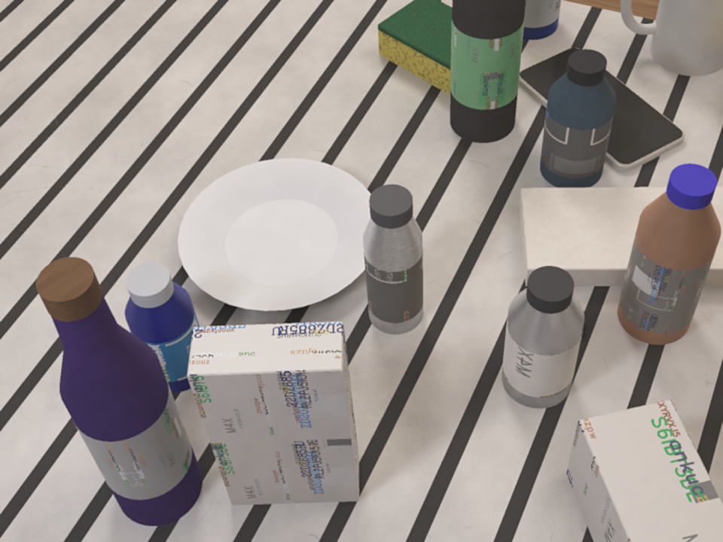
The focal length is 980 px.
1. What distance separates pixel (535, 372) from the plate at (276, 234)?
(1) 127 mm
(2) 263 mm
(3) 62 mm
(4) 542 mm
(2) 263 mm
2. What depth does the camera see the bottle at (120, 400) at?
(1) 187 mm
(2) 557 mm
(3) 323 mm
(4) 961 mm
(2) 557 mm
3. What's the distance from my viewpoint to the plate at (276, 234)?
(1) 1802 mm
(2) 826 mm
(2) 826 mm
4. depth check: pixel (574, 208) vs pixel (535, 372), which is farther
(1) pixel (574, 208)
(2) pixel (535, 372)
(1) pixel (574, 208)
5. From this vantage point, how far off is pixel (266, 28)?
(1) 319 mm
(2) 569 mm
(3) 1014 mm
(4) 1808 mm
(3) 1014 mm
6. From the viewpoint of this shot, is pixel (471, 151) under 2000 mm away?
(1) Yes
(2) No
(1) Yes
7. The bottle at (120, 400) is how far from pixel (613, 53)?
(1) 624 mm
(2) 1246 mm
(1) 624 mm
8. Guess how far pixel (91, 276) is from the lens.
(1) 120 mm
(2) 1049 mm
(3) 247 mm
(4) 509 mm
(4) 509 mm
